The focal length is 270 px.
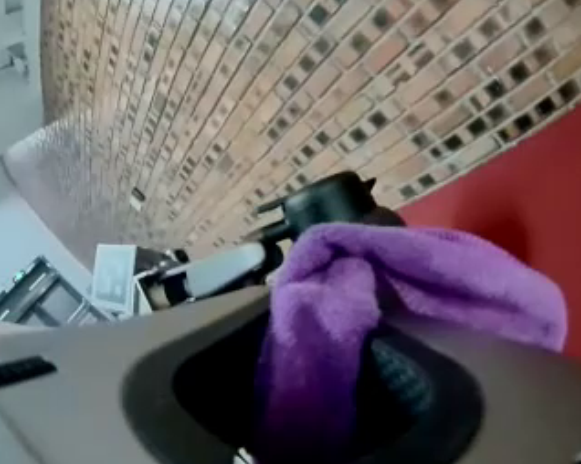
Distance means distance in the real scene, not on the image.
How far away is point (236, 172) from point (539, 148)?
3.195 feet

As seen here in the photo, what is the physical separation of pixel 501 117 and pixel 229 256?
2.266 ft

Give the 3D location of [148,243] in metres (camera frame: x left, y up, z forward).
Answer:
(1.149, -0.139, 2.193)

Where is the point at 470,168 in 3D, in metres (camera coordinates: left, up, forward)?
(-0.501, 0.150, 0.663)

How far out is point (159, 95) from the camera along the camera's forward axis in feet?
3.075

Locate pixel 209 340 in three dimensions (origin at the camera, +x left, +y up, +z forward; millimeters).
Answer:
(22, -30, 75)

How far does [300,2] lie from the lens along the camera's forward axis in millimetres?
504

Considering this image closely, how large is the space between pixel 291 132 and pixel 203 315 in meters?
0.800

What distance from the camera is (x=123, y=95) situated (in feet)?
3.391

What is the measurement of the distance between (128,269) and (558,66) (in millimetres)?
847

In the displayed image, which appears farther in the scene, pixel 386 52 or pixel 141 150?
pixel 141 150

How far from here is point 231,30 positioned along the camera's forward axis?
0.627 m

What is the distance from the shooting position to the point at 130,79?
940mm

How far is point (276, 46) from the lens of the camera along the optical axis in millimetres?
617

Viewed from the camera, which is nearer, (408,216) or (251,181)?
(408,216)

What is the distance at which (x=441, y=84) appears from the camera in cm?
52.8

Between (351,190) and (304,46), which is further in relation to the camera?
(304,46)

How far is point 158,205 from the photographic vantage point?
1.603m

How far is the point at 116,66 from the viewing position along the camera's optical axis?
921mm

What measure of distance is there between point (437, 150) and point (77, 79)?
1703 millimetres

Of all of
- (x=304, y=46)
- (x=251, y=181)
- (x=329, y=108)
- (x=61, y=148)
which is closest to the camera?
(x=304, y=46)

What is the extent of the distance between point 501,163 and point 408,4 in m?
0.395

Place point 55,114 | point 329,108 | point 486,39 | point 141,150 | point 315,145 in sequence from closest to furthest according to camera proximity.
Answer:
point 486,39 < point 329,108 < point 315,145 < point 141,150 < point 55,114
